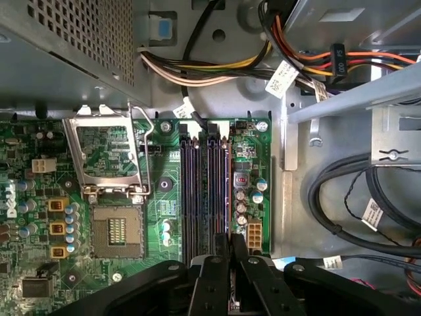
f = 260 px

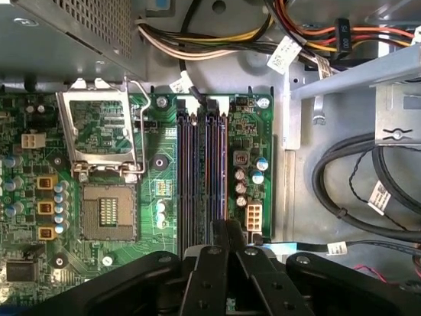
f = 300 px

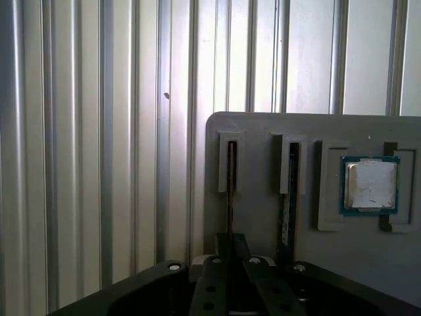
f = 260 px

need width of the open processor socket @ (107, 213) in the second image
38 mm
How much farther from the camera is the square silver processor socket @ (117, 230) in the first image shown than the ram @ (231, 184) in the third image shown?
38 mm
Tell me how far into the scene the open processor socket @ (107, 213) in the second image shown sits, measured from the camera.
220 mm
